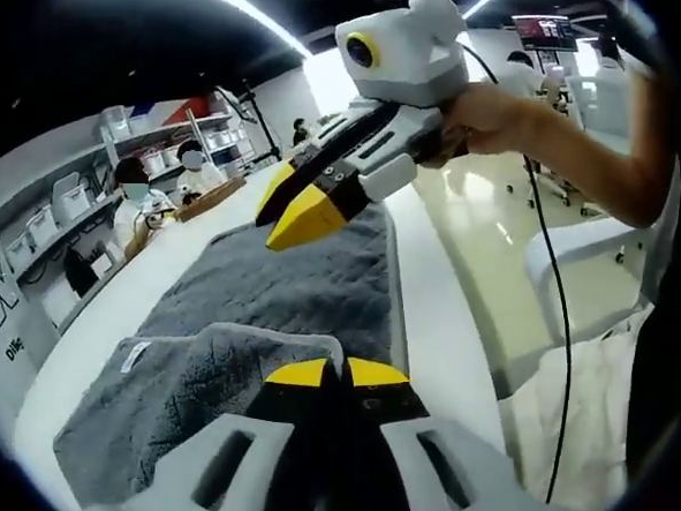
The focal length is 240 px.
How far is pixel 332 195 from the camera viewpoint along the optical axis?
136 mm

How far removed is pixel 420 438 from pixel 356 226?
0.232m

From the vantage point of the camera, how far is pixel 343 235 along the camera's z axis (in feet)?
0.863

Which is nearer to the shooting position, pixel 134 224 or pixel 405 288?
pixel 405 288

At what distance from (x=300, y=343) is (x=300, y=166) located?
12.3cm

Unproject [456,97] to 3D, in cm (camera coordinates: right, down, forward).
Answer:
(7.7, -10.2, 12.1)

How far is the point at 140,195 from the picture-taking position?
1.286 m

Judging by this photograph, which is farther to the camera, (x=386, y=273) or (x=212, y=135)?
(x=212, y=135)

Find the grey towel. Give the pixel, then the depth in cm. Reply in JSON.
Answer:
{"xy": [295, 286], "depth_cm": 21.2}

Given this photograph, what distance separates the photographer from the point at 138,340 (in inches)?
7.88

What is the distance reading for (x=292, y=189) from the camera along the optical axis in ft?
0.572

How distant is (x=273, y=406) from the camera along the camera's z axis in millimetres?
68

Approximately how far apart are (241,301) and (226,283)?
0.063 m

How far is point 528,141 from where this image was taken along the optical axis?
5.14 inches

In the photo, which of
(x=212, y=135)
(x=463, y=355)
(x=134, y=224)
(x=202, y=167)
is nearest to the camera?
(x=463, y=355)

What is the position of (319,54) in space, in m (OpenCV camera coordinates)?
(-0.426, -4.440, 4.016)

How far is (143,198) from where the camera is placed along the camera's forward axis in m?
1.315

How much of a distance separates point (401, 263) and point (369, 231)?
0.211 feet
